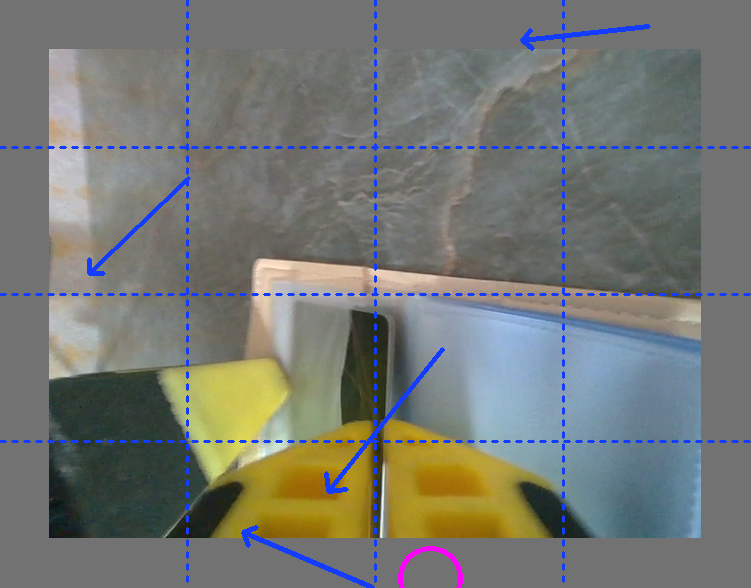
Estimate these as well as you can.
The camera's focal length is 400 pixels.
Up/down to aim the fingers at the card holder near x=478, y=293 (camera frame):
up
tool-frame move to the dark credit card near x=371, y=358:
left by 0.3 centimeters, then up by 0.7 centimeters, then forward by 2.2 centimeters
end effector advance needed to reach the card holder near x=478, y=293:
1.2 centimeters
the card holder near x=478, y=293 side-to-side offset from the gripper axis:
right by 2.2 centimeters
